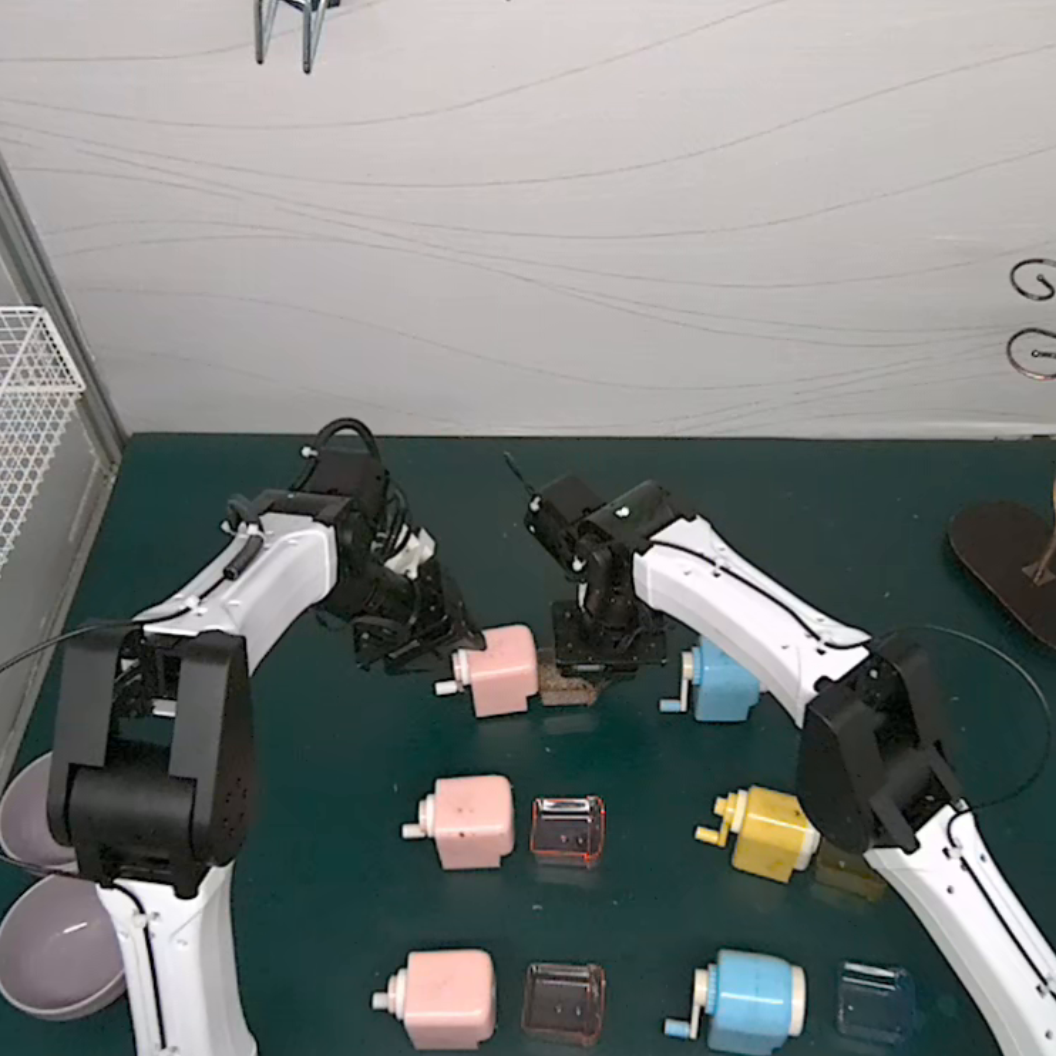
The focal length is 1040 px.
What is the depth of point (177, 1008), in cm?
59.8
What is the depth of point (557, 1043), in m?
0.811
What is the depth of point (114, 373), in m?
1.182
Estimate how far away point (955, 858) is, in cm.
67.5
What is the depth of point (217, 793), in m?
0.541
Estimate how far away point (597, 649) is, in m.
0.907
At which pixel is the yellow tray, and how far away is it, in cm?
(838, 868), 90.4 cm
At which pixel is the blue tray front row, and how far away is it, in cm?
(873, 1002), 83.8 cm
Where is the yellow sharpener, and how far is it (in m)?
(770, 833), 0.851 m
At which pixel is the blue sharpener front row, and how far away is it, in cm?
(747, 1002), 75.9 cm
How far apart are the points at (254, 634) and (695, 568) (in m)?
0.304
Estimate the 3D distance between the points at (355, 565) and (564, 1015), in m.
0.396
